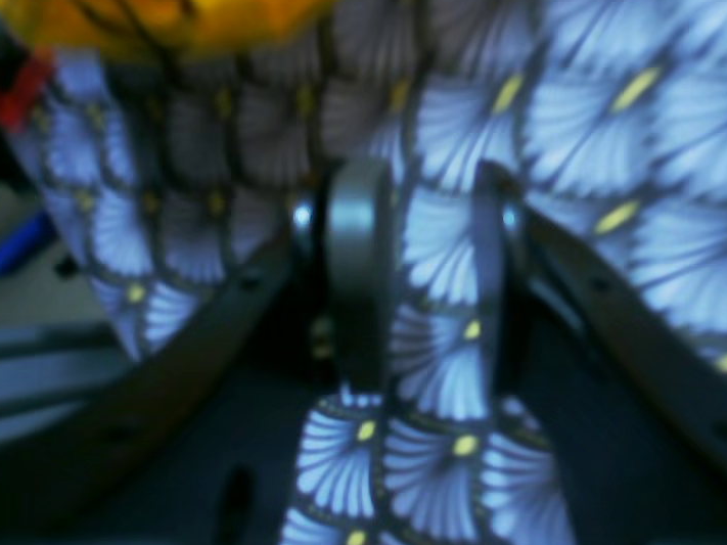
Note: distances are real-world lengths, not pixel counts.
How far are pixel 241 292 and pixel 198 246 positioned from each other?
3.62 inches

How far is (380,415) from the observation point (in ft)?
0.478

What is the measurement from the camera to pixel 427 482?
0.141 meters

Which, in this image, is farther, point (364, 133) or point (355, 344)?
point (364, 133)

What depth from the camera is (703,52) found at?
0.356ft

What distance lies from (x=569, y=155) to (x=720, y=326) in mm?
48

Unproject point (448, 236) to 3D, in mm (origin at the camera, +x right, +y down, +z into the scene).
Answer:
(21, -9, 136)

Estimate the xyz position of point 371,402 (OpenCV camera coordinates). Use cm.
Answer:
(0.3, 3.3, 14.7)

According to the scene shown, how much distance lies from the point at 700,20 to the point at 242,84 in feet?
0.392

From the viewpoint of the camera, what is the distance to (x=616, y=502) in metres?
0.070

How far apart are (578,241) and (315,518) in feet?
0.353

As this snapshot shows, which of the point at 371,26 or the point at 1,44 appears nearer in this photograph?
the point at 371,26

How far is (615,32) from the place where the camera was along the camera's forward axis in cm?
11.7

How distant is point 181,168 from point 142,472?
0.134 metres

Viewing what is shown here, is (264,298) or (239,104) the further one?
(239,104)

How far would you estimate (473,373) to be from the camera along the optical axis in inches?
5.26

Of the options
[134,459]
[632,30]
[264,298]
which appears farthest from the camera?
[632,30]

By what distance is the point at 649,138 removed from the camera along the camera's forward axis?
0.375 feet

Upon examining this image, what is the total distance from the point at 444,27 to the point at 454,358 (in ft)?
0.270

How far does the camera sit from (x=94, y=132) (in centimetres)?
19.1

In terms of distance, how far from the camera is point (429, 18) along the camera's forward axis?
0.450 ft

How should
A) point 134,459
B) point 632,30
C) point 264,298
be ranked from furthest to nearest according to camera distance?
1. point 632,30
2. point 264,298
3. point 134,459

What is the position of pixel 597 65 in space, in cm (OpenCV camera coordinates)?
(5.3, -4.7, 11.9)
